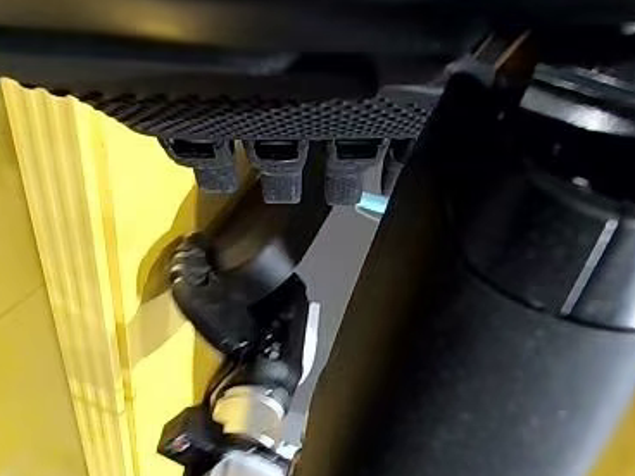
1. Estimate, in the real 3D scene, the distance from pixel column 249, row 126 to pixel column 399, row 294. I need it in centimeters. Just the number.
4.5
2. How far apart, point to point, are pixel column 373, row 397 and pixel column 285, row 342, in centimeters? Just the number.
30.8
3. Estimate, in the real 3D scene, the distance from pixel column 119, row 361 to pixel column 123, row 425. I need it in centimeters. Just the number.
6.4
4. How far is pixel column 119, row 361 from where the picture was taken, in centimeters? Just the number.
38.5
